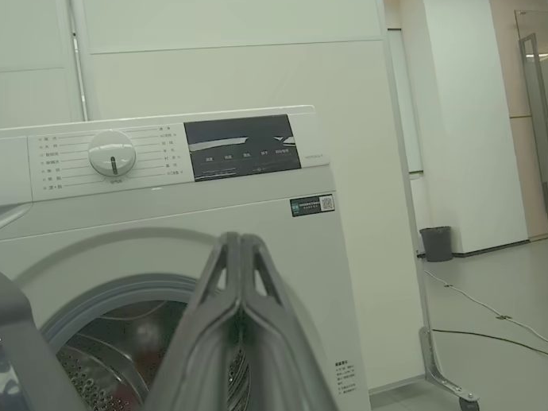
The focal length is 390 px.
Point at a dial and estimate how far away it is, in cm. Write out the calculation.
Position in the image: (109, 150)
Endpoints: (88, 153), (136, 153)
Span in the image = 136 − 88 = 48 px
Actual span ≈ 5.0 cm
Depth = focal length × actual span / span in the image = 390 × 5.0 / 48 = 40.6 cm
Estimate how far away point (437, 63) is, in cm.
305.1
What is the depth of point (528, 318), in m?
1.75
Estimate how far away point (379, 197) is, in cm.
115.5
